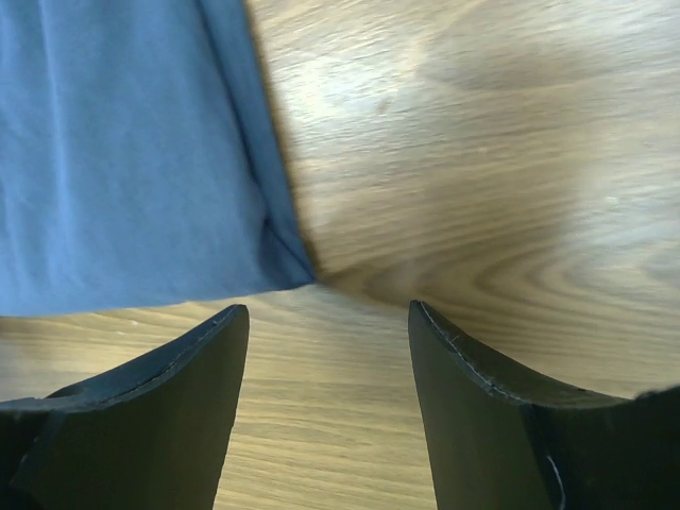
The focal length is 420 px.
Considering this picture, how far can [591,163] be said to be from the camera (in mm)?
112

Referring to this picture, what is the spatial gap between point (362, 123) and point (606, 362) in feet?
0.350

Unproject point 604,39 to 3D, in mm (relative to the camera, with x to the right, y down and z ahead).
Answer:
(65, -54, 102)

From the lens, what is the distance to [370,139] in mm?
133

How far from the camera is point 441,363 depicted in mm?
102

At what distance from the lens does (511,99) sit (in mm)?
114

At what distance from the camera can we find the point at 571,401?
6.2 cm

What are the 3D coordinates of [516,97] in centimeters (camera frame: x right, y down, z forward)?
(4.8, -4.4, 11.4)

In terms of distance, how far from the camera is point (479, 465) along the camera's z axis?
2.91 inches

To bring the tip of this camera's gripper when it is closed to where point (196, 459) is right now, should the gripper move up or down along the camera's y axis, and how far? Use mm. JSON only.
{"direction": "down", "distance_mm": 27}

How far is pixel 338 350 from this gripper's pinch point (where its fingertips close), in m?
0.026

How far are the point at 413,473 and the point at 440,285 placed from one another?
0.089m

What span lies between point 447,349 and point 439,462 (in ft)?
0.103

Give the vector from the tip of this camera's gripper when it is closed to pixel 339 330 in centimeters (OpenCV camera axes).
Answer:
(0.4, 0.9, 1.5)

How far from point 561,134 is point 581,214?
0.023 m

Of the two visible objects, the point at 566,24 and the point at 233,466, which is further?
the point at 233,466

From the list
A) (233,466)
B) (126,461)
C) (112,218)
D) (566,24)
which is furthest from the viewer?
(233,466)

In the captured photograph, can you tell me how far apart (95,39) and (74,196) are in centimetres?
6.3

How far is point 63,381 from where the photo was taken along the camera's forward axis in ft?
0.860

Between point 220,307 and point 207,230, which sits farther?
point 220,307

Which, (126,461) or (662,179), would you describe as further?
(662,179)

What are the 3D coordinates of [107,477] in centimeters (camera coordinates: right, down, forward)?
(-3.6, 3.3, 6.3)

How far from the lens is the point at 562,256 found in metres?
0.123

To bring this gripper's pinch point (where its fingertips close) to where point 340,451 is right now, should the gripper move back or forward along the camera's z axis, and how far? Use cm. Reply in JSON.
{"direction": "forward", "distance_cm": 3.9}

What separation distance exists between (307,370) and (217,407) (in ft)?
0.229

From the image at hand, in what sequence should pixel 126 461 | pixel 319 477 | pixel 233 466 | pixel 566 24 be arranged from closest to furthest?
pixel 126 461 < pixel 566 24 < pixel 319 477 < pixel 233 466

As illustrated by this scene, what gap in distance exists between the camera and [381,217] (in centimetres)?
14.1
